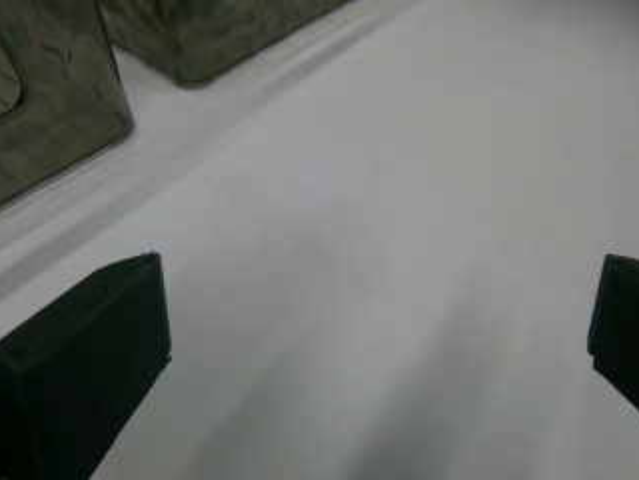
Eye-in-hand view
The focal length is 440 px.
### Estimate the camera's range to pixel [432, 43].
about 25.6 centimetres

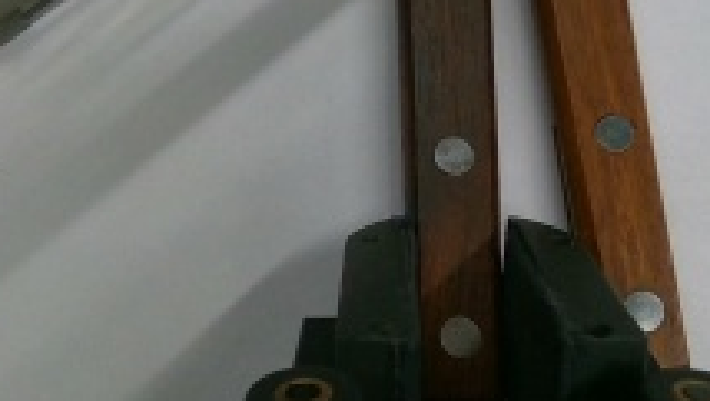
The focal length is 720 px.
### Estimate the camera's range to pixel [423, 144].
about 9.6 centimetres

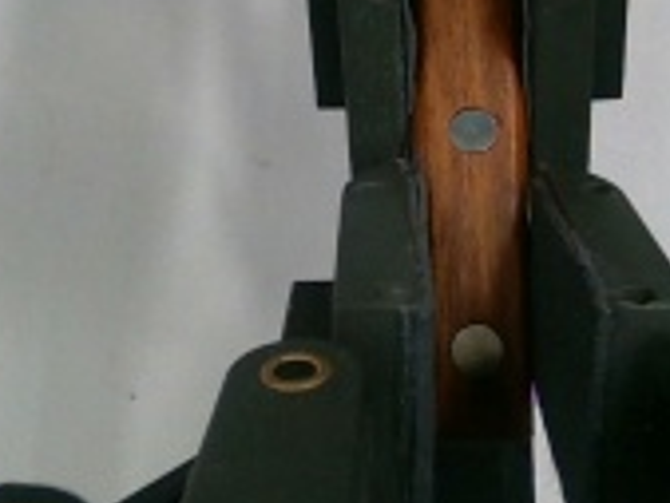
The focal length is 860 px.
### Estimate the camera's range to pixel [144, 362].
about 16.1 centimetres

